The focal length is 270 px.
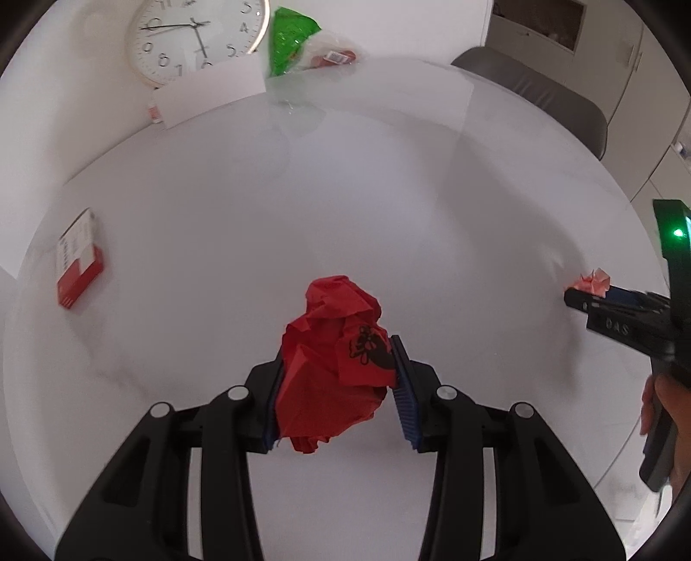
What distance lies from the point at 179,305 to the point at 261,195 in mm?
129

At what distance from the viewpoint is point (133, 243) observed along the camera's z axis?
22.4 centimetres

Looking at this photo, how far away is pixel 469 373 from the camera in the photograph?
0.17m

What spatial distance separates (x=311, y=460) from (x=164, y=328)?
0.15 metres

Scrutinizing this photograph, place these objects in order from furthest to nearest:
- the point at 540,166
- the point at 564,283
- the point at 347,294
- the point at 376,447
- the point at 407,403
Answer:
1. the point at 540,166
2. the point at 564,283
3. the point at 376,447
4. the point at 347,294
5. the point at 407,403

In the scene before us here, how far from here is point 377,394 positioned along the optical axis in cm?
9.1

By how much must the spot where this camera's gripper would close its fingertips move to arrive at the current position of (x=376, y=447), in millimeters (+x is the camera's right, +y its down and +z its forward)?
(24, 73, 15)

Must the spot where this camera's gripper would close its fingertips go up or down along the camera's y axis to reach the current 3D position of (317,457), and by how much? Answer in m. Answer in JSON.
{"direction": "down", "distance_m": 0.079}

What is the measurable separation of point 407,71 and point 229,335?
0.57m

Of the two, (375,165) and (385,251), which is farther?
(375,165)

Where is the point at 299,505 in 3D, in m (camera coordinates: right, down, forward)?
(-0.027, 0.149, 0.126)

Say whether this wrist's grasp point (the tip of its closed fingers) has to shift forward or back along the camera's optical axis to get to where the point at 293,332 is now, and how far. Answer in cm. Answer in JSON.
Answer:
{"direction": "back", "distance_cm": 3.8}

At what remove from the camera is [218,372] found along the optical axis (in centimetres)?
16.9

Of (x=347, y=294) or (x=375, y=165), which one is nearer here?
(x=347, y=294)

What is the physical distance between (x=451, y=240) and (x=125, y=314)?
1.005 feet

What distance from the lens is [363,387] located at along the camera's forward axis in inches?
3.56

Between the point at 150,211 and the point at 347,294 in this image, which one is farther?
the point at 150,211

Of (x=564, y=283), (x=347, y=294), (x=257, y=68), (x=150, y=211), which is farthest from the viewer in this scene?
(x=257, y=68)

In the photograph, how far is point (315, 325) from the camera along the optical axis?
3.60 inches

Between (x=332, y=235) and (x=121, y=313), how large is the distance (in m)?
0.22

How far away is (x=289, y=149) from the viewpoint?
27.7 cm

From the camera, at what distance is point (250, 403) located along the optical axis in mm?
72

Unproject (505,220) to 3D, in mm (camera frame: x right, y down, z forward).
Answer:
(168, -61, 227)

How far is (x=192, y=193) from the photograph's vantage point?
251mm

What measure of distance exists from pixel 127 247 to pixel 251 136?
20.6 cm

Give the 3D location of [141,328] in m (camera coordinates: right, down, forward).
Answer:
(-0.173, 0.042, 0.182)

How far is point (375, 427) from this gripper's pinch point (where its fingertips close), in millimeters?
68
